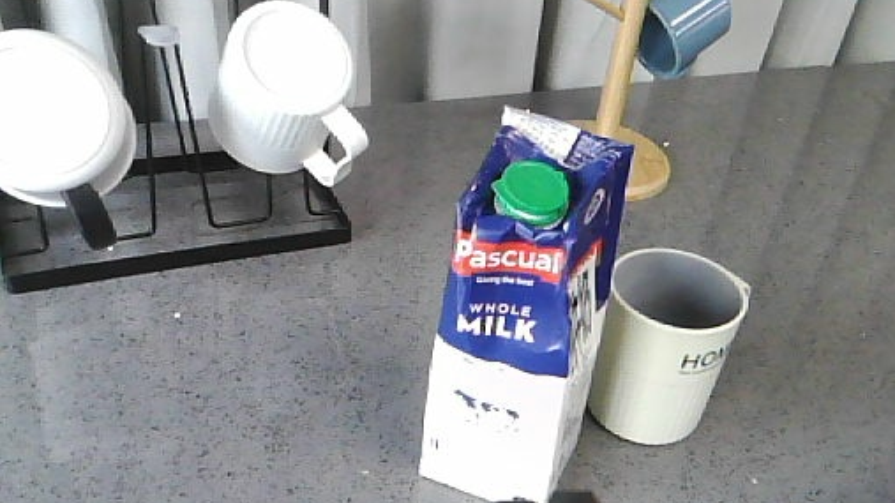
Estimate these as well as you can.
* **the green cap at pixel (533,189)_width:** 3.1 cm
* **distance from camera to the green cap at pixel (533,189):** 38.1 cm
* **the cup at pixel (678,307) z distance from camera:** 54.9 cm
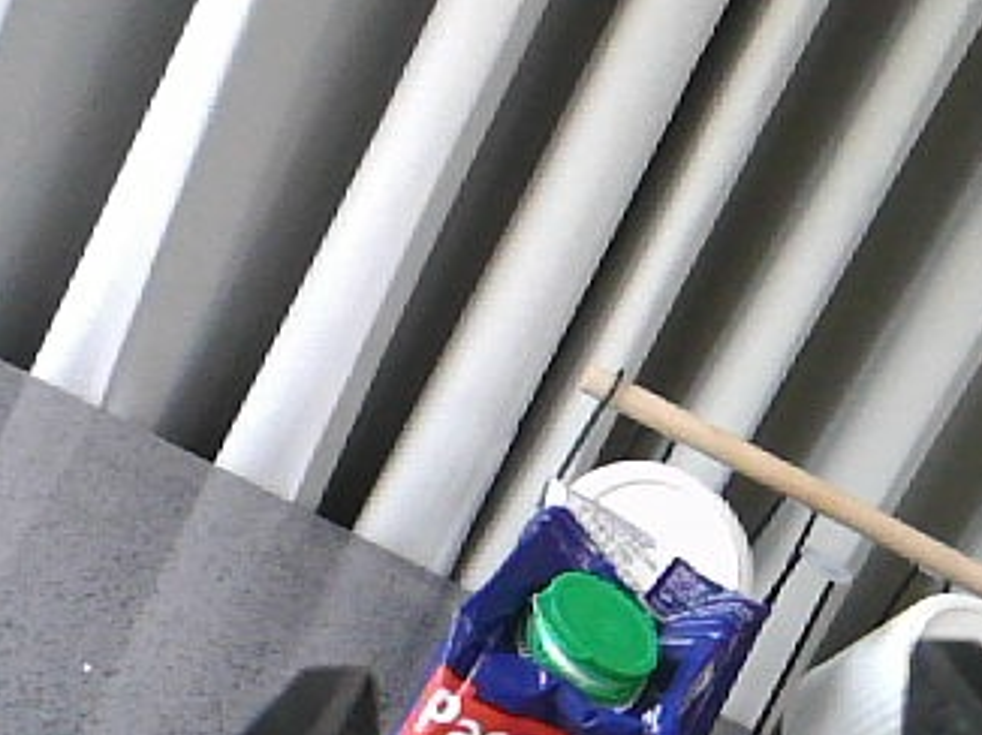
* **distance from camera to the green cap at pixel (594,637):** 32.8 cm
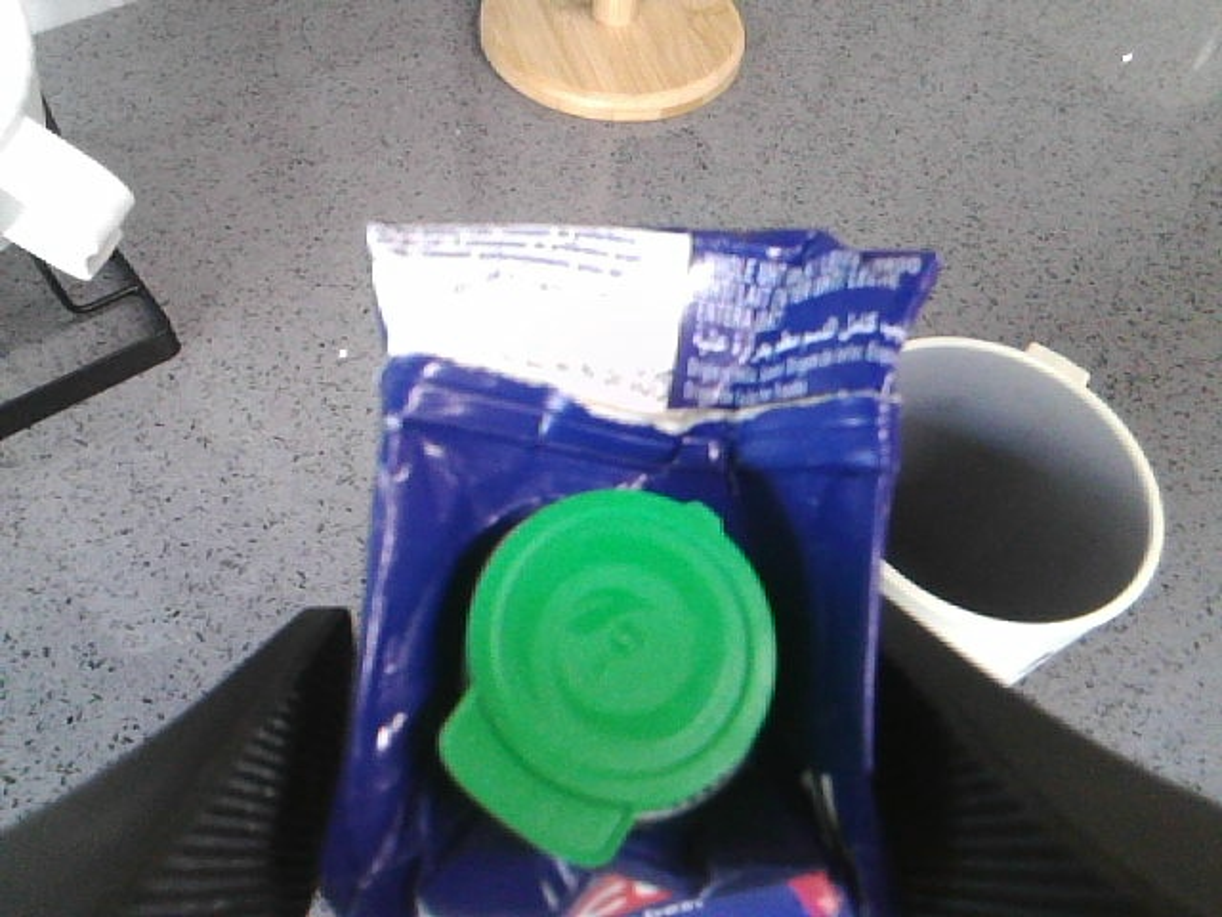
* **distance from camera to the green cap at pixel (621,648):** 8.6 cm
